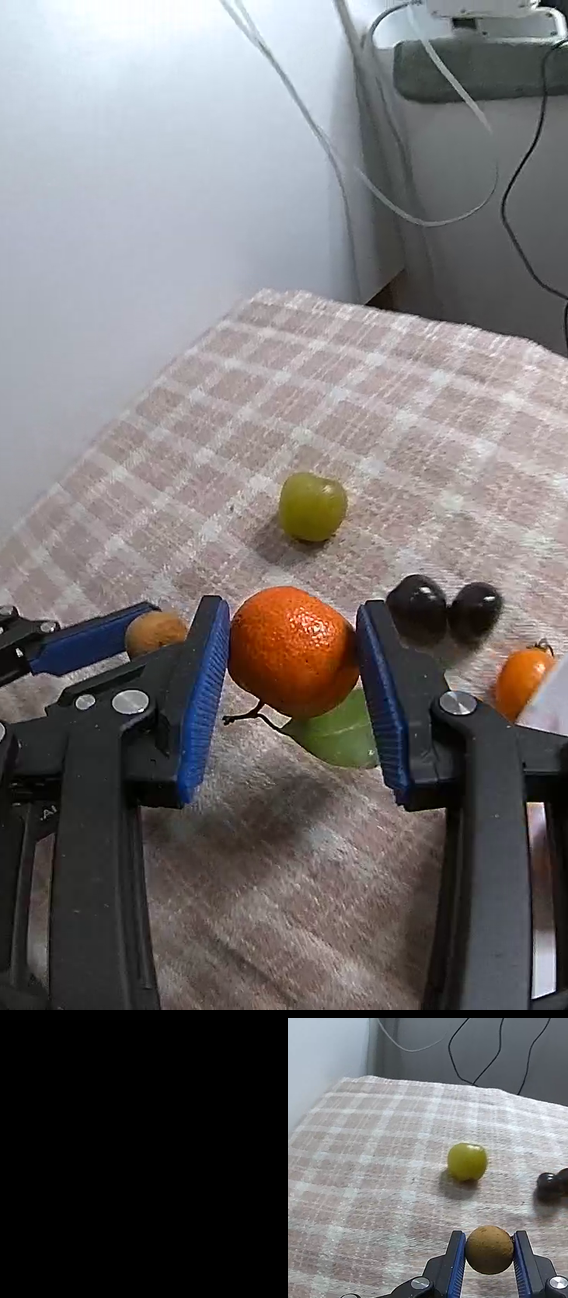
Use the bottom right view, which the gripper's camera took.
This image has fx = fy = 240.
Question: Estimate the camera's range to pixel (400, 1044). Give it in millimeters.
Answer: 564mm

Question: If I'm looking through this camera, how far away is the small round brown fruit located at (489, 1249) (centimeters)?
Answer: 9.9cm

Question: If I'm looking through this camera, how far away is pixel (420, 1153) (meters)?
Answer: 0.222m

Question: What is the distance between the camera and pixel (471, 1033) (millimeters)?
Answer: 498mm

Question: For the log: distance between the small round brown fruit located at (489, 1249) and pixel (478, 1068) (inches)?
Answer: 21.0in

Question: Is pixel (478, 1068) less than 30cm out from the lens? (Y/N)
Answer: N

